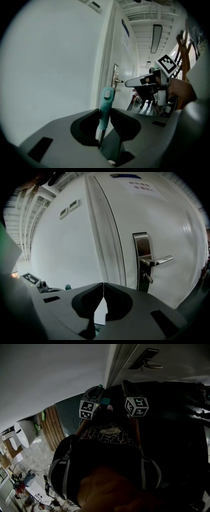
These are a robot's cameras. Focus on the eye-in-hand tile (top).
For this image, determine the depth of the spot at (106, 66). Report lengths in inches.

10.4 in.

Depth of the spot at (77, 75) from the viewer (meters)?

0.168 m.

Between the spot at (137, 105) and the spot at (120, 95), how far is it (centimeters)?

219.3 cm.

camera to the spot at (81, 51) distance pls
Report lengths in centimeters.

15.8 cm.

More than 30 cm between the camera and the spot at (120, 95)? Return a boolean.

True

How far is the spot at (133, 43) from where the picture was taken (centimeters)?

84.9 cm.

